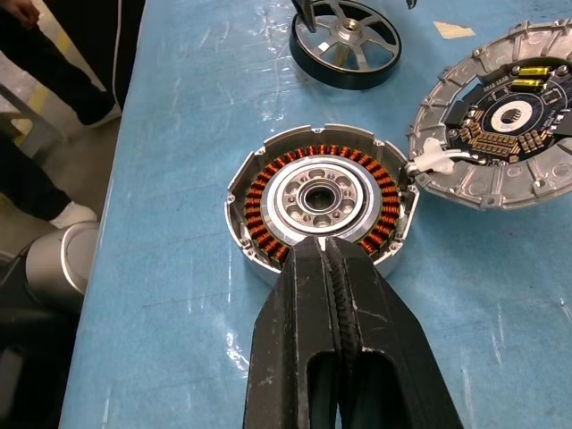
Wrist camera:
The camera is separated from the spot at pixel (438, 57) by 0.254 m.
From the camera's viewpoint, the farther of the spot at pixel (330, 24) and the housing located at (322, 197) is the spot at pixel (330, 24).
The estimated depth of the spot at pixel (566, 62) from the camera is 0.143 m.
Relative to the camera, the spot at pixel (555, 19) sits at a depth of 0.263 m.
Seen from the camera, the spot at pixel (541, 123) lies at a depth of 0.142 m.
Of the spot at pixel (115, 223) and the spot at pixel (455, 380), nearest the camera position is the spot at pixel (455, 380).
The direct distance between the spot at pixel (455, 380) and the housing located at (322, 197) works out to 0.098 m.
